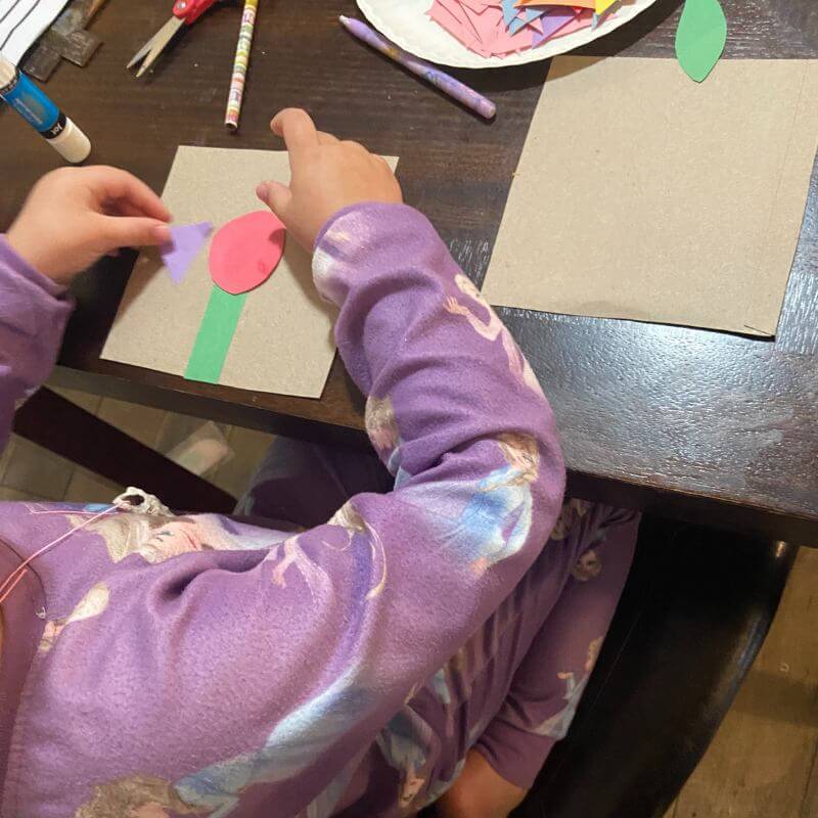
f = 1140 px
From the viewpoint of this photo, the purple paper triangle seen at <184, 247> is 31 inches away.
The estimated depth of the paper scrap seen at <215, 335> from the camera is 30 inches.
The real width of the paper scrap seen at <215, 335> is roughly 1 inch.
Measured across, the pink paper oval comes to 2 inches.
